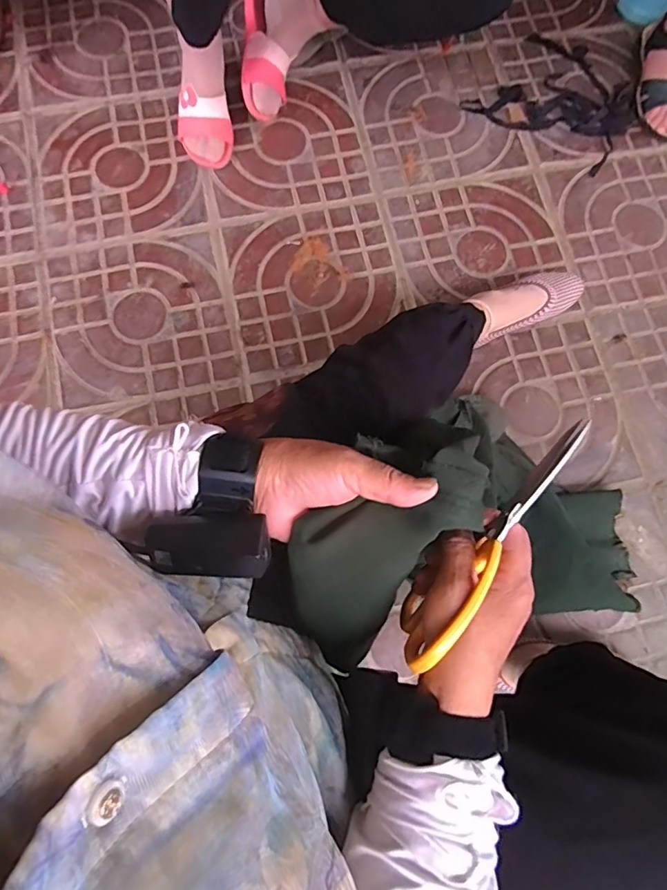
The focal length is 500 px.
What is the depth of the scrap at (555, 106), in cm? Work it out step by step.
Edges: (461, 101), (598, 172)
Real size: about 30.8 cm
Apparent size = sqrt((598 - 461)^2 + (172 - 101)^2) = 154 px
Depth = focal length * real size / apparent size = 500 * 30.8 / 154 = 100.0 cm
